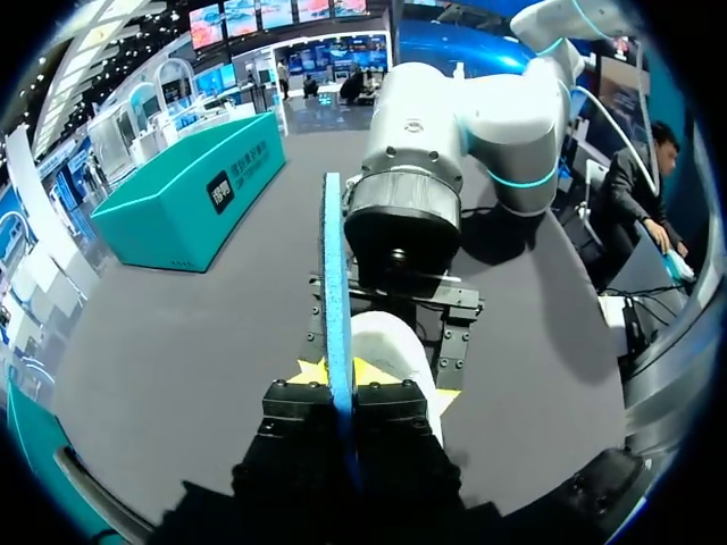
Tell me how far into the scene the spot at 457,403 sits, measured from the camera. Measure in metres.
0.182 metres
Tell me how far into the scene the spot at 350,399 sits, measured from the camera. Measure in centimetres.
8.4 centimetres
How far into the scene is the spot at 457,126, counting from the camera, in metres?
0.184 metres
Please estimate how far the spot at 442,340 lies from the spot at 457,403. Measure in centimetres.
8.3 centimetres
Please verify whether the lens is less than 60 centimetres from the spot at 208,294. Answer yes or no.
Yes
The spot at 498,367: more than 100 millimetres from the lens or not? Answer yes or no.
Yes
